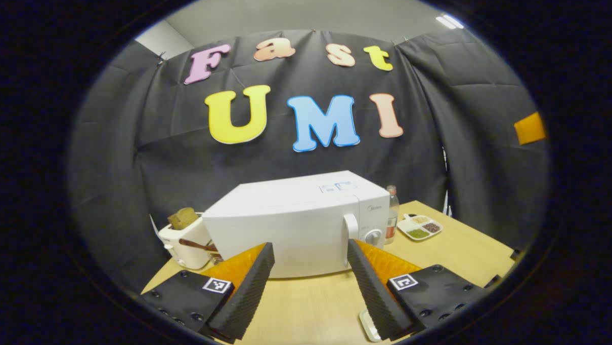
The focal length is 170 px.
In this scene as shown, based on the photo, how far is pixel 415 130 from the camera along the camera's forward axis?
0.819 m

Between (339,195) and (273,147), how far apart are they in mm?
487

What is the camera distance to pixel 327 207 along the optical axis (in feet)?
1.029

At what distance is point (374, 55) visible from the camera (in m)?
0.794

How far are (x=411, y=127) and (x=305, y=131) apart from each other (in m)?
0.674

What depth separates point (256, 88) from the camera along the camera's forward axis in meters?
0.704

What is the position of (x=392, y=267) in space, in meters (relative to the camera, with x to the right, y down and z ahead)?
(0.061, 0.076, 0.083)

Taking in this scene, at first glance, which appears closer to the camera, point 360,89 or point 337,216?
point 337,216

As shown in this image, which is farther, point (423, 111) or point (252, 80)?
point (423, 111)

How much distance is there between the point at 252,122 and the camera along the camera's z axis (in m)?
0.711

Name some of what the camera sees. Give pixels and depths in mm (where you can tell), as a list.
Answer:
- microwave oven [298,225]: 311 mm
- table [465,250]

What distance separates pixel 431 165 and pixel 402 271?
1067mm

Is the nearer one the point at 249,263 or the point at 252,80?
the point at 249,263

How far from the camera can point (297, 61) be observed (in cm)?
72.2

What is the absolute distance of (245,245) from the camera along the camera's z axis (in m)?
0.314

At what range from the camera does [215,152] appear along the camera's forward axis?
26.43 inches

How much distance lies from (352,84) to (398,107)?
1.107 feet

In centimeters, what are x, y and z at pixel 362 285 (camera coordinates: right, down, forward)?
(4.0, 9.1, 8.3)
